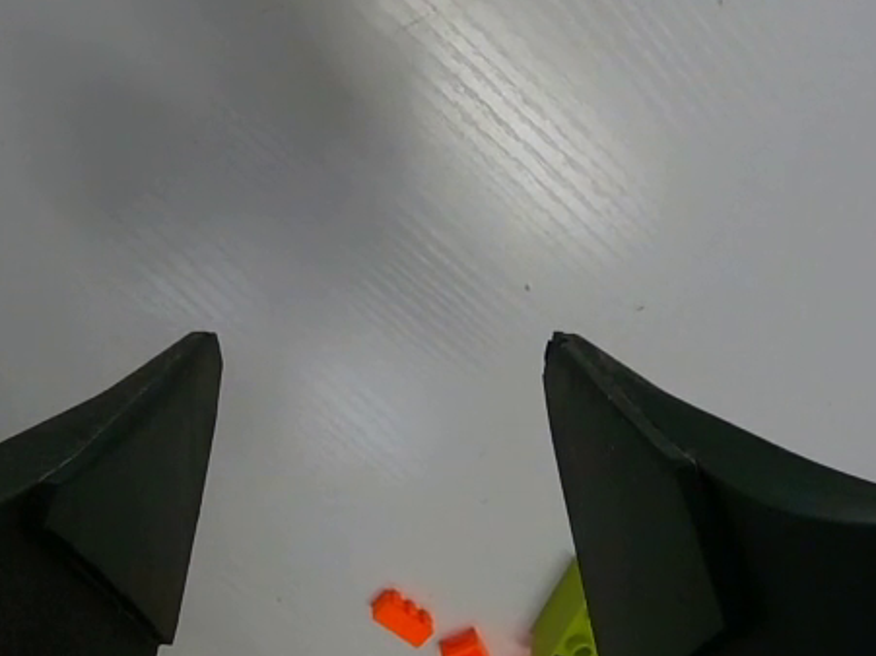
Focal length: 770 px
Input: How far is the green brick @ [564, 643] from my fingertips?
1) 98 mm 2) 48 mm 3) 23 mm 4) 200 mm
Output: 4) 200 mm
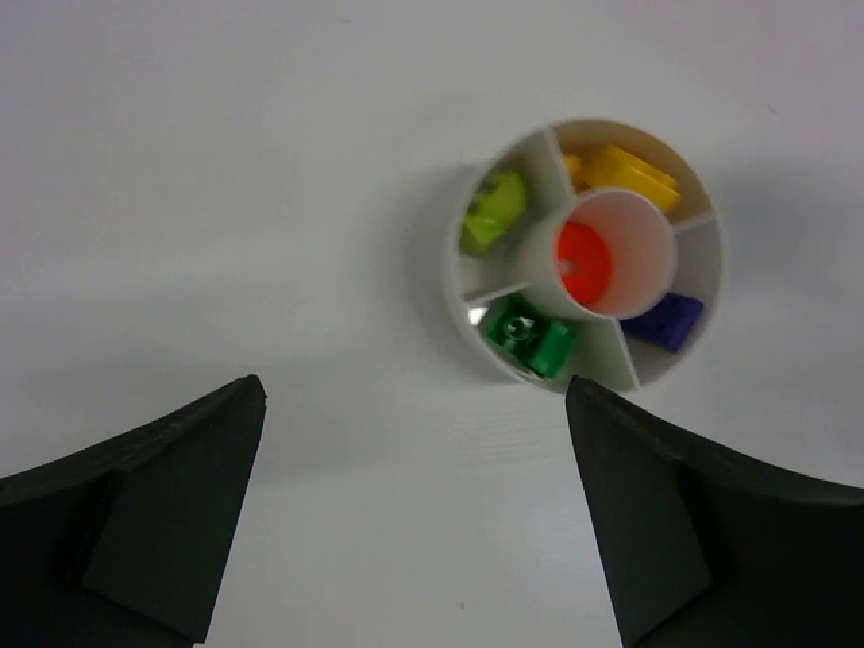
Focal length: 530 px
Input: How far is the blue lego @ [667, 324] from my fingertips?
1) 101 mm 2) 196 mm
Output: 2) 196 mm
